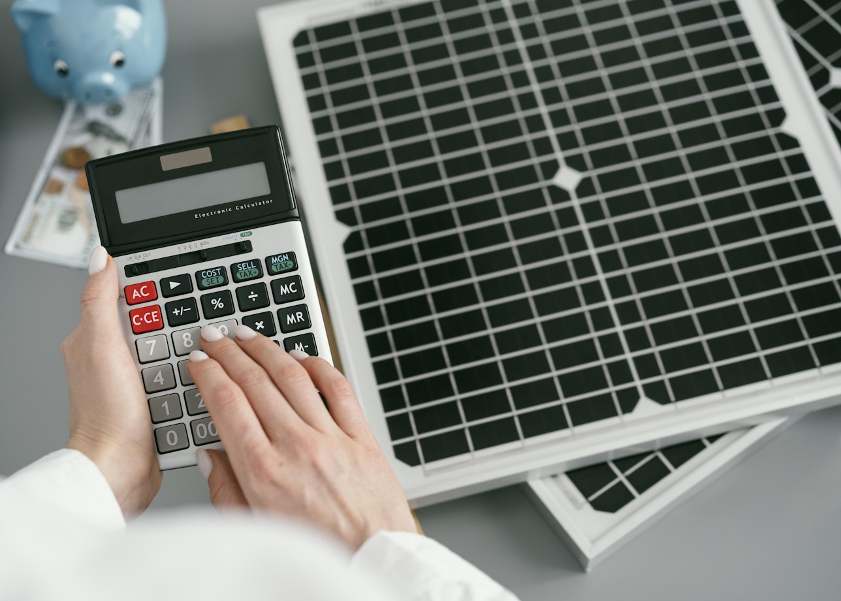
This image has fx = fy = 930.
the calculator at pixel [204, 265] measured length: 0.154 meters
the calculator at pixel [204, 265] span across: 0.093 meters
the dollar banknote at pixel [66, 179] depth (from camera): 0.602 meters
